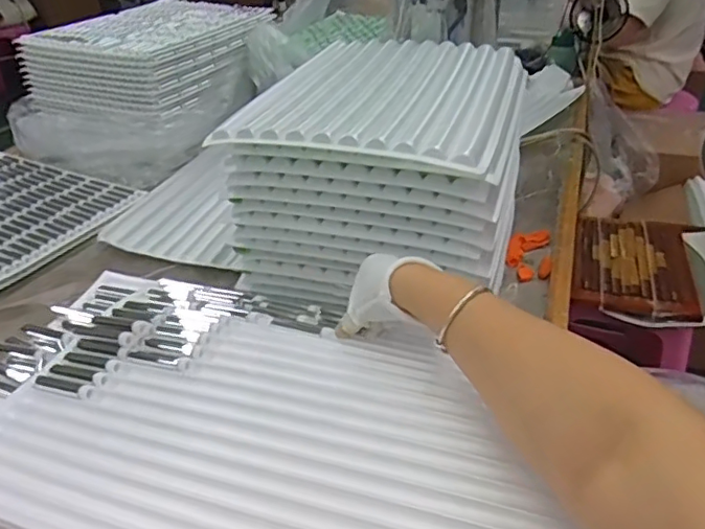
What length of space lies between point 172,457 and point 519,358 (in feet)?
0.902

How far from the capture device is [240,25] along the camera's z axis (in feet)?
4.453

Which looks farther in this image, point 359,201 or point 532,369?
point 359,201

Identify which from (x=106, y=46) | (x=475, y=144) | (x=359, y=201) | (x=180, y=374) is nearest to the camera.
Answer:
(x=180, y=374)

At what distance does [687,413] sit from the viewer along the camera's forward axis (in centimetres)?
31.4

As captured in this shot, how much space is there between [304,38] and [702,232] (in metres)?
1.047

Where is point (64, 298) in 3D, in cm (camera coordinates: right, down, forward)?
(-41.6, 4.9, 85.6)

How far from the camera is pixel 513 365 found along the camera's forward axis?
387mm

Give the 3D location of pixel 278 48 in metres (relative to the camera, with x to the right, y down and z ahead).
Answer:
(-0.159, -0.467, 1.281)

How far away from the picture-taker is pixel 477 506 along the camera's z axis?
395mm

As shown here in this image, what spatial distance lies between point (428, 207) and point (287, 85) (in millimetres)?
284

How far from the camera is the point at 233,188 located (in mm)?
691

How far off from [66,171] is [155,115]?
0.217 metres

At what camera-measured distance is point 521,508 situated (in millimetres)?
386

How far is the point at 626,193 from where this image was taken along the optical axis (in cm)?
172.6

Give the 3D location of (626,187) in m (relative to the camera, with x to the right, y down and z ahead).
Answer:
(0.797, -0.224, 1.727)

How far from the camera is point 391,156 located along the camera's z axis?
58.8 centimetres

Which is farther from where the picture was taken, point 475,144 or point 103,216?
point 103,216

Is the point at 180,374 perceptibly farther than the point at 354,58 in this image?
No

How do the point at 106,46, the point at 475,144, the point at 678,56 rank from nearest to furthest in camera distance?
1. the point at 475,144
2. the point at 106,46
3. the point at 678,56

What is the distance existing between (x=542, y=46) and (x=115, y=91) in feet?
4.110

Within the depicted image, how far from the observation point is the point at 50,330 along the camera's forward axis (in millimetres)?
628

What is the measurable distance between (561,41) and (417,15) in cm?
79.5
